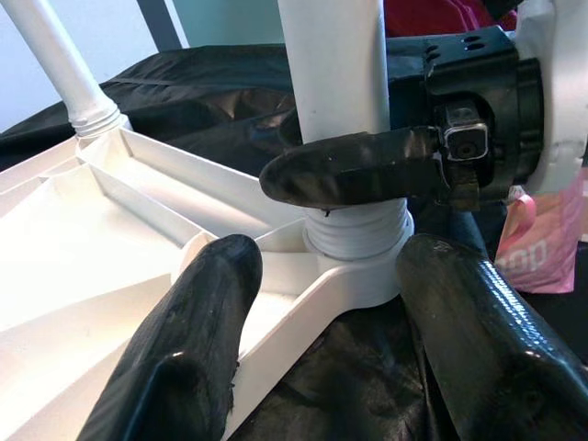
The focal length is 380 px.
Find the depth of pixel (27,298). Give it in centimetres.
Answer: 20.5
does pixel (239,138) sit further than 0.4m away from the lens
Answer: No
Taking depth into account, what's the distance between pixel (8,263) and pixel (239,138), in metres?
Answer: 0.178
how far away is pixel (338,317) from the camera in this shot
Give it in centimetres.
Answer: 16.8
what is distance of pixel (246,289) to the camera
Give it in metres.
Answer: 0.089
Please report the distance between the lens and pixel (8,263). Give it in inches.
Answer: 9.3
